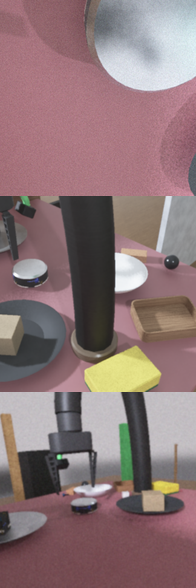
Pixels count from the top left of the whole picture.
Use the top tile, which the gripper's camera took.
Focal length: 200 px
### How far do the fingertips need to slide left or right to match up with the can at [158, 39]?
35 millimetres to the right.

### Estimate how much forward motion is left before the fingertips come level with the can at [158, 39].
46 millimetres.

